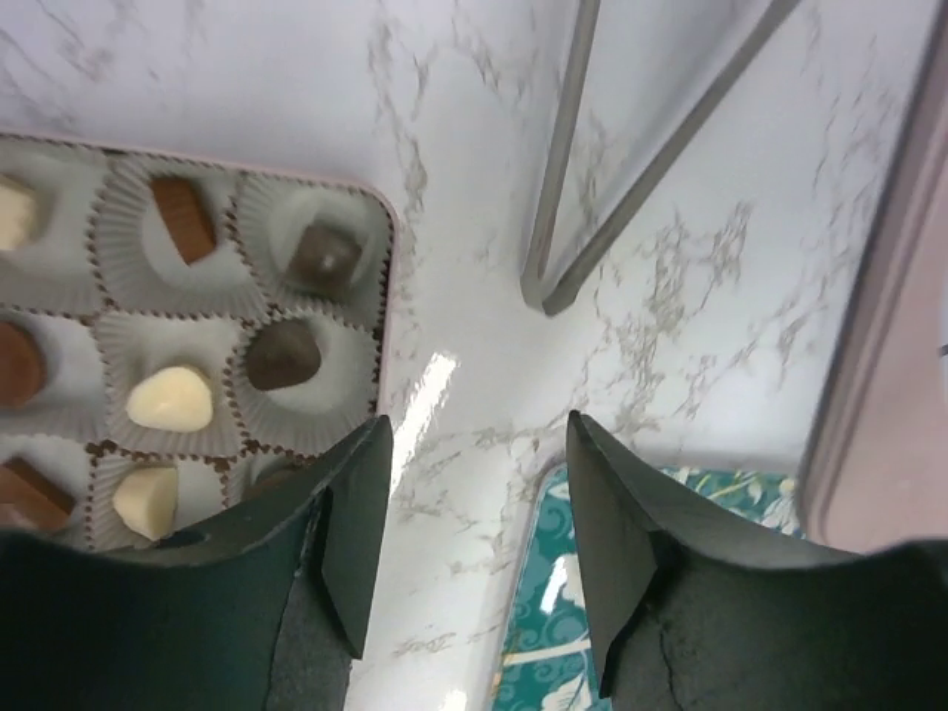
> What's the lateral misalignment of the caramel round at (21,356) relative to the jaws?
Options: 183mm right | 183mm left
183mm left
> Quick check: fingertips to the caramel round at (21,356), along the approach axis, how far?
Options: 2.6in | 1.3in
2.6in
